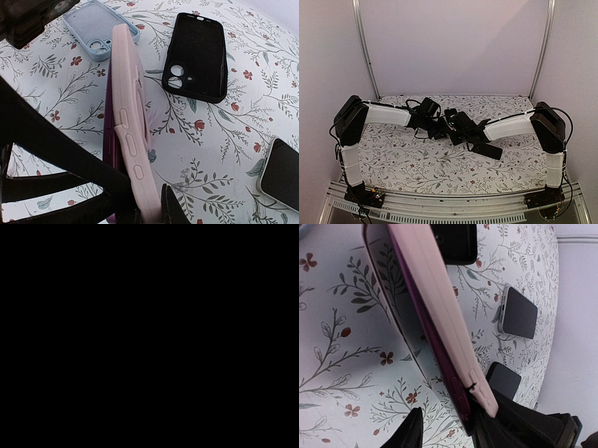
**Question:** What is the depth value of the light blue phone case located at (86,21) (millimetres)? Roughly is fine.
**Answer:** ~219 mm

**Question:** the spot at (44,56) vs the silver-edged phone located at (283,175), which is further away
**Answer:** the spot at (44,56)

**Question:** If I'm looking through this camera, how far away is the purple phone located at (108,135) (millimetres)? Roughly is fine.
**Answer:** ~82 mm

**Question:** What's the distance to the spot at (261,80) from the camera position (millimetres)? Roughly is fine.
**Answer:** ~187 mm

